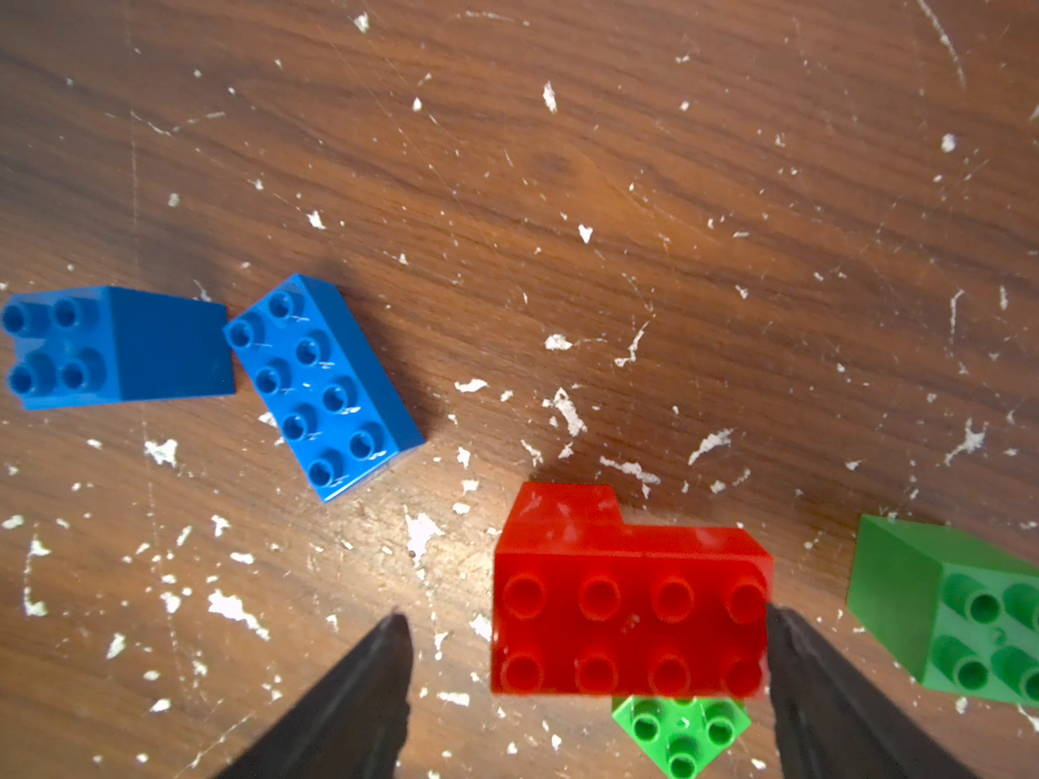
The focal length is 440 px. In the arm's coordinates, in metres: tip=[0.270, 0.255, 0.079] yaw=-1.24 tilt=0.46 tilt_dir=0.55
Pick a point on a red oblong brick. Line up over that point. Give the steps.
Red oblong brick: at (630, 627)
Spot straight below the gripper: (576, 641)
Offset right in the image ≈ 0.012 m
Offset up in the image ≈ 0.003 m
Image right, in the arm's axes = (cos(yaw), sin(yaw)) = (cos(-1.24), sin(-1.24)) = (0.325, -0.946)
Image up, in the arm's axes = (-sin(yaw), cos(yaw)) = (0.946, 0.325)
Move = offset right × image right + offset up × image up = 0.012 × (0.325, -0.946) + 0.003 × (0.946, 0.325) = (0.007, -0.010) m
Target = tip + move = (0.270, 0.255) + (0.007, -0.010) = (0.277, 0.245) m
Length of the move = √(0.007² + (-0.010)²) = 0.012 m
Lined up before the move (within 0.02 m)? 0.012 < 0.02, so yes
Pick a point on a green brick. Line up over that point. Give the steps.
Green brick: at (680, 732)
Spot straight below the gripper: (576, 641)
Offset right in the image ≈ 0.029 m
Offset up in the image ≈ -0.049 m
Image right, in the arm's axes = (cos(yaw), sin(yaw)) = (cos(-1.24), sin(-1.24)) = (0.325, -0.946)
Image up, in the arm's axes = (-sin(yaw), cos(yaw)) = (0.946, 0.325)
Move = offset right × image right + offset up × image up = 0.029 × (0.325, -0.946) + (-0.049) × (0.946, 0.325) = (-0.037, -0.043) m
Target = tip + move = (0.270, 0.255) + (-0.037, -0.043) = (0.233, 0.212) m
Length of the move = √((-0.037)² + (-0.043)²) = 0.057 m
Lined up before the move (within 0.02 m)? 0.057 ≥ 0.02, so no
